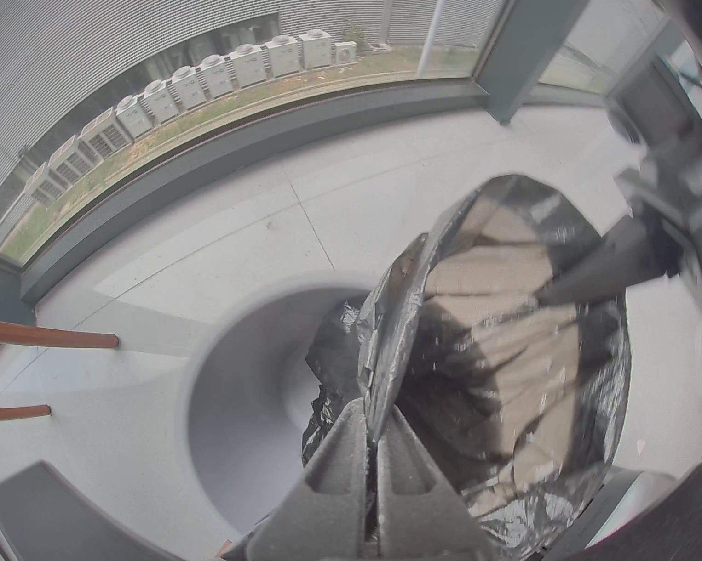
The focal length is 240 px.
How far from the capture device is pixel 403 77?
0.49 m

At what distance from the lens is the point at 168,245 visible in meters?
0.41

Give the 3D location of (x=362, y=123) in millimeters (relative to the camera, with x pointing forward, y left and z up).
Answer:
(500, -24, 367)

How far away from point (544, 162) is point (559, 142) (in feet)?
0.71

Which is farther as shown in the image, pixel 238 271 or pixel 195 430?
pixel 238 271

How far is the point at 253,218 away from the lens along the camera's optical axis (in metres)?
0.43

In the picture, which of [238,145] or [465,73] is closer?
[238,145]

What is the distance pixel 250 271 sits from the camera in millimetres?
406

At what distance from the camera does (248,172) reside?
0.46 m

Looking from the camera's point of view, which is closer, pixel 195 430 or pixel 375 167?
pixel 195 430

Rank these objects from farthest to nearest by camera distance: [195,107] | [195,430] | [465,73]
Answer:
[465,73], [195,107], [195,430]

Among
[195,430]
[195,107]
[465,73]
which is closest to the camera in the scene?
[195,430]

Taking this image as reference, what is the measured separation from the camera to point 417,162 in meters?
0.50

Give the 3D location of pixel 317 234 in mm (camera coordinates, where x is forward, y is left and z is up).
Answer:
(433, 62, 84)

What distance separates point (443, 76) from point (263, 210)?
0.62 m

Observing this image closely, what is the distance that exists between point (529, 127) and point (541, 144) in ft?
0.26

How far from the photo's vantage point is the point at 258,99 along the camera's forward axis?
0.41m

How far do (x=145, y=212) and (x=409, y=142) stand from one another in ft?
2.01

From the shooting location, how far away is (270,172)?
0.47 meters

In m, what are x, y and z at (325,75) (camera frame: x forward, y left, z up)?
(0.425, 0.061, 0.449)

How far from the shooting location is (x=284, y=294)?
0.15m

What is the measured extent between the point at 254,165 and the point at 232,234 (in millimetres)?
168

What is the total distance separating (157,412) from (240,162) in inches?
19.99
